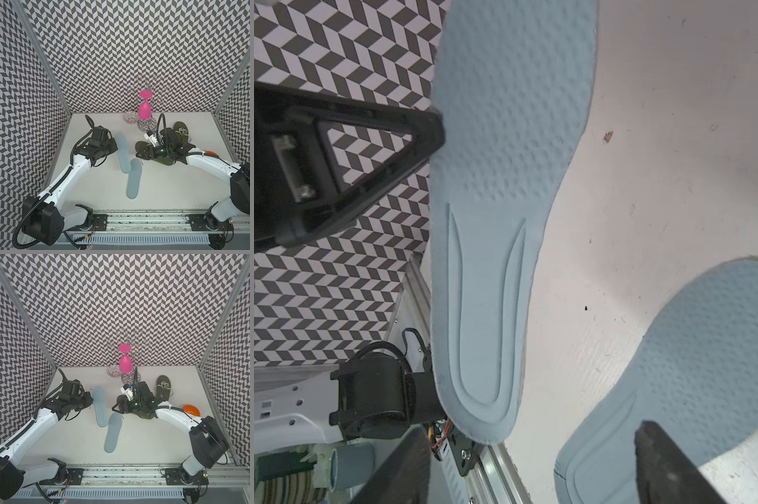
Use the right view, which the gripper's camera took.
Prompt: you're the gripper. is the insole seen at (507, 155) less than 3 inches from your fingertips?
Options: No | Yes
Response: No

